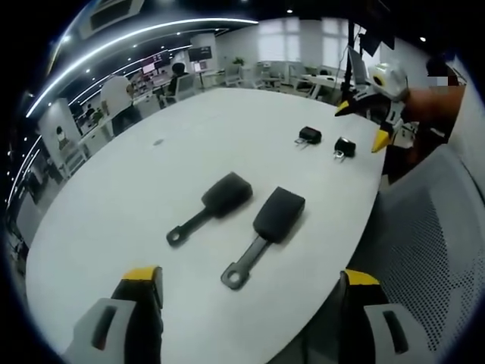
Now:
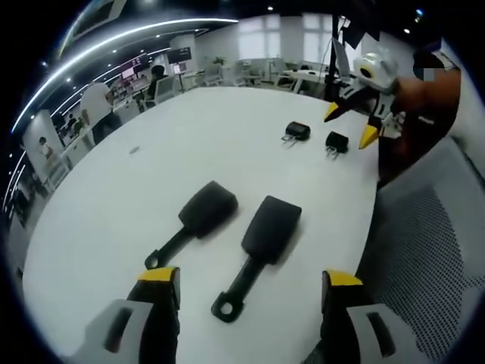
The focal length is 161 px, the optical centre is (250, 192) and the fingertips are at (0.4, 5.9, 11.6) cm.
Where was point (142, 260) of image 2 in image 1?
[163, 235]
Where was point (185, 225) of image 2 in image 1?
[206, 206]
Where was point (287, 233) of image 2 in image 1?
[292, 219]
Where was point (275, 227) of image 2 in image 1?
[281, 213]
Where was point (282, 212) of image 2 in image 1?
[288, 201]
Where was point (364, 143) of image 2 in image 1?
[376, 147]
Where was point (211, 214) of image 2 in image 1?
[229, 198]
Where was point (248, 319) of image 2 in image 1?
[253, 289]
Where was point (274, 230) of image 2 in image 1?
[281, 215]
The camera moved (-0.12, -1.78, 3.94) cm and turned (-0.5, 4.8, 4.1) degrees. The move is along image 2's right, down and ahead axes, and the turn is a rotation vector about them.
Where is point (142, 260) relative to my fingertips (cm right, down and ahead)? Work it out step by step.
Match in image 1: (163, 235)
Lens distortion: too large to triangulate
Estimated depth ~ 17.0 cm
Right of the camera ~ -14.8 cm
Down from the camera ~ 9.3 cm
Offset = (right, down, depth) - fingertips = (-14.8, 9.3, 17.0) - (0.4, 5.9, 11.6) = (-15.2, 3.4, 5.4) cm
Between the fingers? no
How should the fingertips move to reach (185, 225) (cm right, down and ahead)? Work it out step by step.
Match in image 1: (206, 206)
Lens distortion: too large to triangulate
Estimated depth ~ 19.1 cm
Right of the camera ~ -8.3 cm
Down from the camera ~ 4.2 cm
Offset = (right, down, depth) - fingertips = (-8.3, 4.2, 19.1) - (0.4, 5.9, 11.6) = (-8.7, -1.7, 7.5) cm
Between the fingers? no
